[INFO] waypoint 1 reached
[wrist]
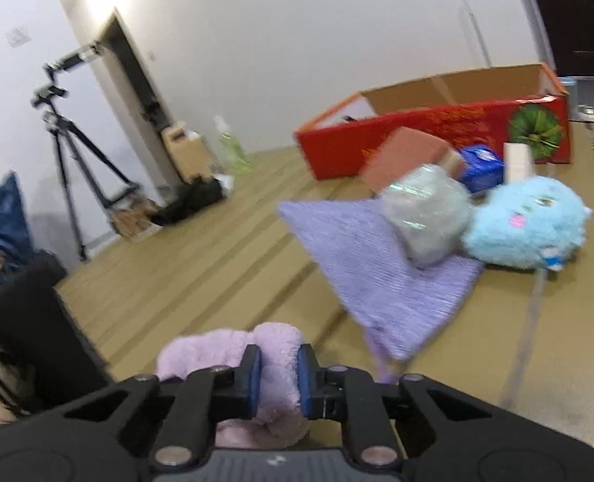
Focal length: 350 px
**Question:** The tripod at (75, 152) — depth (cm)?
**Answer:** 93.6

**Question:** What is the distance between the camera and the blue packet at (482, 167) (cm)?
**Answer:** 27.2

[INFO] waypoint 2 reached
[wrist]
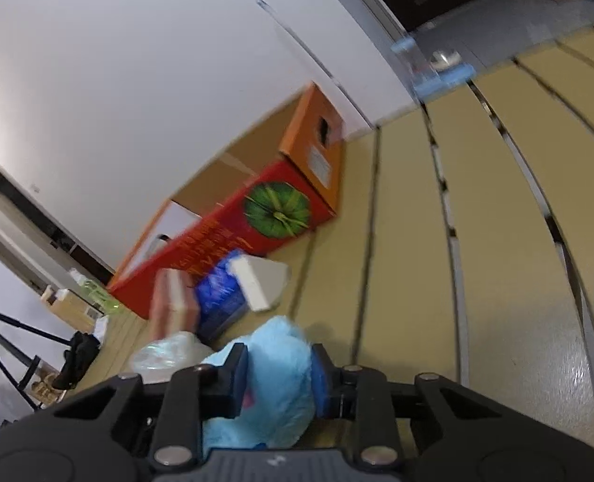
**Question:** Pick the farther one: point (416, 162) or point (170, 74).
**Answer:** point (170, 74)

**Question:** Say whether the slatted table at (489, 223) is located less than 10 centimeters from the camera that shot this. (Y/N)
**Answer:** N

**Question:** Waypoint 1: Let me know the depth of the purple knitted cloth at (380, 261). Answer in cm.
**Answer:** 21.1

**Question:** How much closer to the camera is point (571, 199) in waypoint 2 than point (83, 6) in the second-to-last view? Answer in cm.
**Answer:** 255.5

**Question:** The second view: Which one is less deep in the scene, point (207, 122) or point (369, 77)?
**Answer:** point (369, 77)

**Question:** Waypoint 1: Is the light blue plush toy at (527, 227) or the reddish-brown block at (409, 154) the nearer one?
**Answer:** light blue plush toy

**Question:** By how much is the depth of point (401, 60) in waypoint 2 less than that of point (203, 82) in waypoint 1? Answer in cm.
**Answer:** 112.4

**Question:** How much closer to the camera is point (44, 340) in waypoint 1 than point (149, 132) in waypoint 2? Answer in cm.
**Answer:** 97.5

